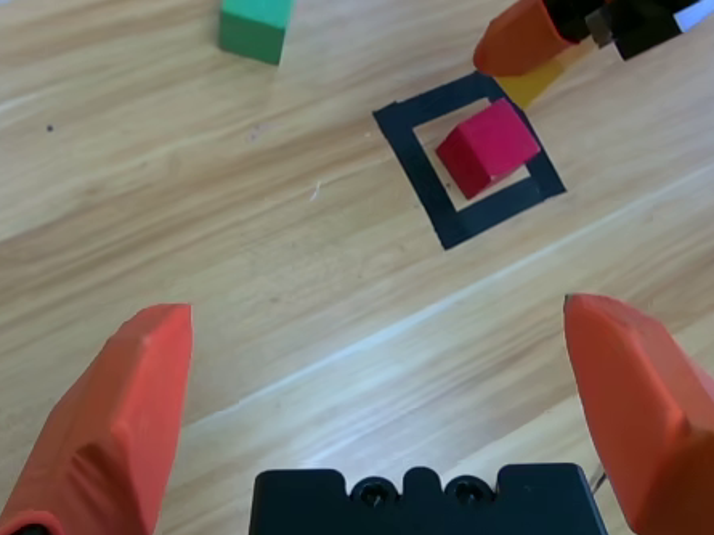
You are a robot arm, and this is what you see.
Check this for me: is the red cube at pixel <490, 145> wider than 0.13 m? Return a boolean.
false
For the red cube at pixel <490, 145> to end up horizontally centred in the image, which way sideways does it need to move?
left
Which 3D move takes the red cube at pixel <490, 145> to the square at pixel <454, 225>, stated as camera left/right, up/down and forward/back distances?
left: 0.016 m, down: 0.046 m, forward: 0.028 m
